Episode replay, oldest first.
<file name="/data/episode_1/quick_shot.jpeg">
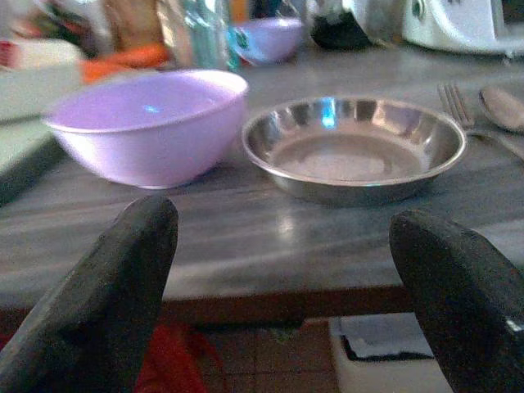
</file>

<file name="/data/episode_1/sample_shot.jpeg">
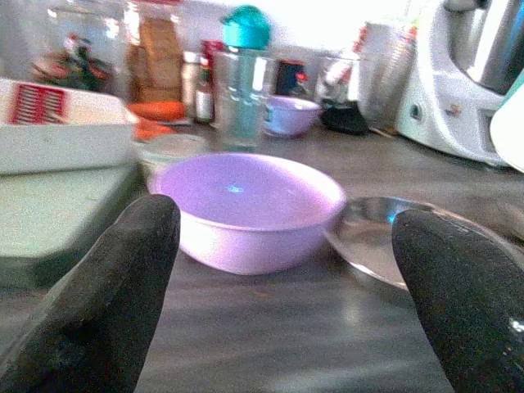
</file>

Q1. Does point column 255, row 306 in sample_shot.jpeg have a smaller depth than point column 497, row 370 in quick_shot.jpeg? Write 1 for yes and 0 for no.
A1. 0

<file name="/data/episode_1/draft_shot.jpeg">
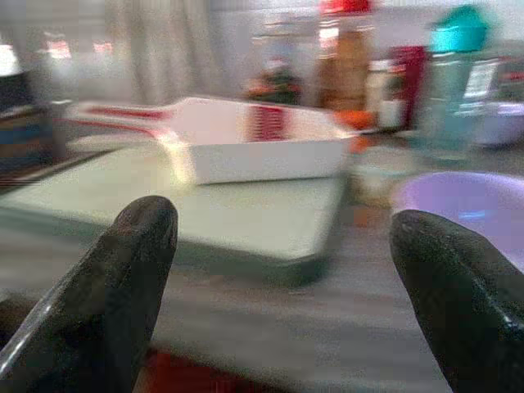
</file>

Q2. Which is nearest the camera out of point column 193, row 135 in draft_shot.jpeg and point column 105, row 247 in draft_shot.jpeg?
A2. point column 105, row 247 in draft_shot.jpeg

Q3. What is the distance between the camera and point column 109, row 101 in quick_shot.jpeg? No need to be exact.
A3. 27 cm

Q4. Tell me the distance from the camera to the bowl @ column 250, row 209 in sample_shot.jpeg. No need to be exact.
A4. 30 cm

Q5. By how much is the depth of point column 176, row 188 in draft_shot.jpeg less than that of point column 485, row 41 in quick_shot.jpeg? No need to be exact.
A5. 10 cm

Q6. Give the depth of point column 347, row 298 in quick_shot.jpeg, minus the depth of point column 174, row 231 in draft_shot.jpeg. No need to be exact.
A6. 8 cm

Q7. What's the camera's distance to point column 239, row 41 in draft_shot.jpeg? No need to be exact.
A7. 84 cm

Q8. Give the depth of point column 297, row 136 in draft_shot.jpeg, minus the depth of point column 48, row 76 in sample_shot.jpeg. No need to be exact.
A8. -18 cm

